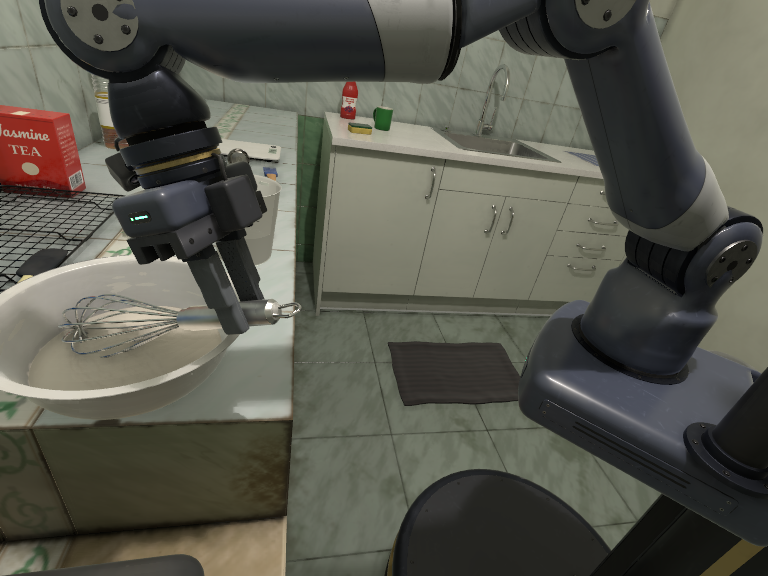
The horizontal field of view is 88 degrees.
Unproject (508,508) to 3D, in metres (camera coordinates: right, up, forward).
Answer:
(0.332, -0.588, 1.064)

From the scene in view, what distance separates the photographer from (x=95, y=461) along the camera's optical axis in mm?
412

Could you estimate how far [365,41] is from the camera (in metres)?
0.279

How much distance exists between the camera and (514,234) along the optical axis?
2.036 meters

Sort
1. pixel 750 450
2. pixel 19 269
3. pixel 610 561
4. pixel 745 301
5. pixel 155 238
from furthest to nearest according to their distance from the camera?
pixel 745 301, pixel 610 561, pixel 19 269, pixel 750 450, pixel 155 238

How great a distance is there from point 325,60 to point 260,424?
0.350 metres

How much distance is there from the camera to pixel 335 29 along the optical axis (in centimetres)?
27.0

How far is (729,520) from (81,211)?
1046mm

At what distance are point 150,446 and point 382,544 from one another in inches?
39.18

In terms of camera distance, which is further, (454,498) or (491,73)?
(491,73)

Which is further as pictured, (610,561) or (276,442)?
(610,561)

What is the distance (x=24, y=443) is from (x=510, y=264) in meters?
2.044

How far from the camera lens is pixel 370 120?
2097mm

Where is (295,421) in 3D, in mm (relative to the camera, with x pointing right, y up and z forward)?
(-333, -502, 1500)

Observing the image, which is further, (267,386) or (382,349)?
(382,349)

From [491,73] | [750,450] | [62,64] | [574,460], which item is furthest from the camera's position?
[491,73]

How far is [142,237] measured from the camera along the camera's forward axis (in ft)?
0.916

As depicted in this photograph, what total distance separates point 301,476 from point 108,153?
111.4cm

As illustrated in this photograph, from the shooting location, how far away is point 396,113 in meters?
2.178

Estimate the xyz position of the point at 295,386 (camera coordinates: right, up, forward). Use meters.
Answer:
(-0.366, -0.407, 1.648)

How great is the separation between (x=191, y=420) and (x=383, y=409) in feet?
4.188

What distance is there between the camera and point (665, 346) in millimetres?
517

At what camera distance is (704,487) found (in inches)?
17.31
